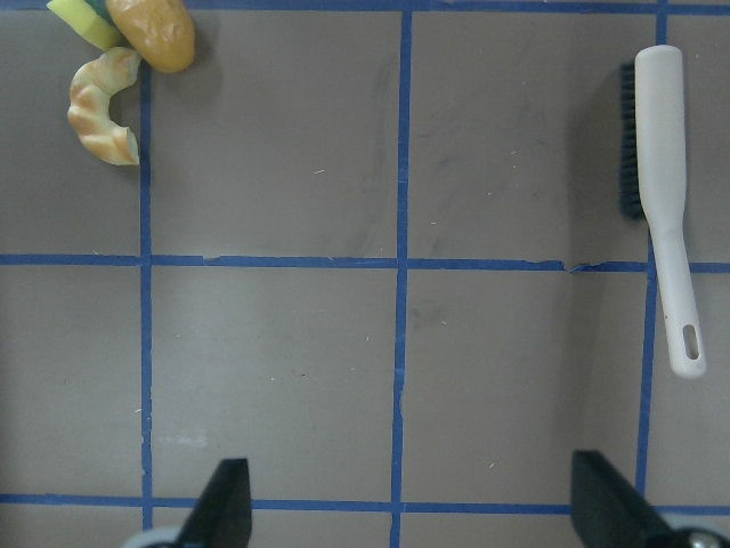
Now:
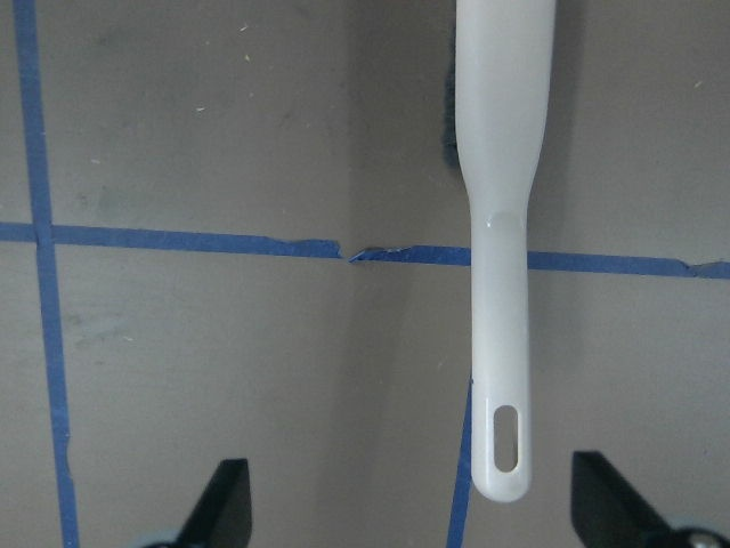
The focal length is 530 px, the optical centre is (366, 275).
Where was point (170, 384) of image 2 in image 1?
[465, 350]
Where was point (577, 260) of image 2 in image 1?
[701, 265]
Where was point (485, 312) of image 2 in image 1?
[668, 279]
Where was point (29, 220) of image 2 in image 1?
[394, 256]
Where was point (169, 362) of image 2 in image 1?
[465, 337]
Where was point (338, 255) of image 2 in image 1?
[563, 268]
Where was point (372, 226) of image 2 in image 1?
[582, 251]
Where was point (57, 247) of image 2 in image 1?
[409, 270]
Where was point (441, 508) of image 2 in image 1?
[632, 432]
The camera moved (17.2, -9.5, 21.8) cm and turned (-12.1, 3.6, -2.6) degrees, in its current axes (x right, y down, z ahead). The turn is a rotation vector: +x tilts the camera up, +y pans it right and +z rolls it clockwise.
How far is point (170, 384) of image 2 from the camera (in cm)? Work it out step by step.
Match in image 1: (465, 350)
Lens distortion: small
Corrected for the turn = (465, 350) rotated by (12.1, -3.6, 2.6) degrees = (429, 241)
Disparity in x = 429 − 170 = 259 px
Pixels from centre = 429 − 366 = 63 px
Depth = (focal length × move right − pixels from centre × move ahead) / disparity = (530 × 17.2 − 63 × 21.8) / 259 = (9116 − 1373.4) / 259 = 7742.6 / 259 = 29.9 cm
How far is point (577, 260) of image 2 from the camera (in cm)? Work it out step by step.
Match in image 1: (701, 265)
Lens distortion: small
Corrected for the turn = (701, 265) rotated by (12.1, -3.6, 2.6) degrees = (666, 168)
Disparity in y = 168 − 260 = -92 px
Pixels from centre = 168 − 275 = -107 px
Depth = (focal length × move down − pixels from centre × move ahead) / disparity = (530 × (-9.5) − (-107) × 21.8) / (-92) = (-5035 − (-2332.6)) / (-92) = -2702.4 / (-92) = 29.4 cm
